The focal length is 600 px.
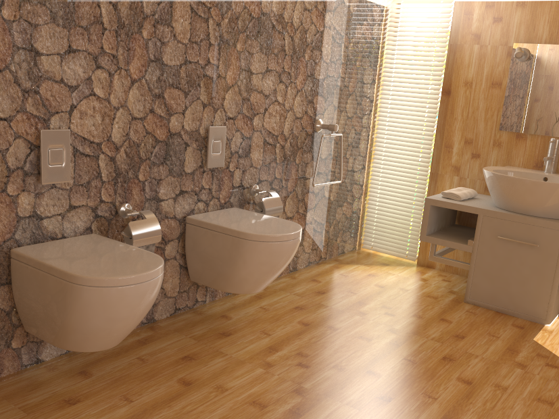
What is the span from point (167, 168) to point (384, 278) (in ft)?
5.69

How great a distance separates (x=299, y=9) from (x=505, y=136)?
59.5 inches

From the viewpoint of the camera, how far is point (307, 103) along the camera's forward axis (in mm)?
3519

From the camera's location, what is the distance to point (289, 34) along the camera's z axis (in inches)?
128

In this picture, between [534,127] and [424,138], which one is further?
[424,138]

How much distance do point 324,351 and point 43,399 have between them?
1.19 metres

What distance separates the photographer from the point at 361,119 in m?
4.08

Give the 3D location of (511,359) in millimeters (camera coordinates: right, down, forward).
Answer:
(1089, 703, 2781)

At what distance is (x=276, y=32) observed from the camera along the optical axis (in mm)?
3157

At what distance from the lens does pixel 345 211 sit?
414cm

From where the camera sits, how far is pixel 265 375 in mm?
2441

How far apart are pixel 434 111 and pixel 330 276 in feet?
4.28

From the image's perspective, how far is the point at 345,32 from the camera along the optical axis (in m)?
3.70

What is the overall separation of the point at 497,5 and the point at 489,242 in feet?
4.82

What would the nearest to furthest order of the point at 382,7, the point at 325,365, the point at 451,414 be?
the point at 451,414 → the point at 325,365 → the point at 382,7

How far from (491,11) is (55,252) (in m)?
2.94

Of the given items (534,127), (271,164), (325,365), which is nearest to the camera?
(325,365)

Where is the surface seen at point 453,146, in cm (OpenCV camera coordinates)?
(114, -41, 393)

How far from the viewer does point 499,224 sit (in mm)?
3324

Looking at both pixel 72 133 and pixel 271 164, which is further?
pixel 271 164

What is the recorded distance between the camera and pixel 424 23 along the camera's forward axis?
3978mm

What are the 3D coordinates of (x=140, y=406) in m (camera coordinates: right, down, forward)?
(-0.50, 0.71, 2.14)

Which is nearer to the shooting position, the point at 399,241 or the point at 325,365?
the point at 325,365
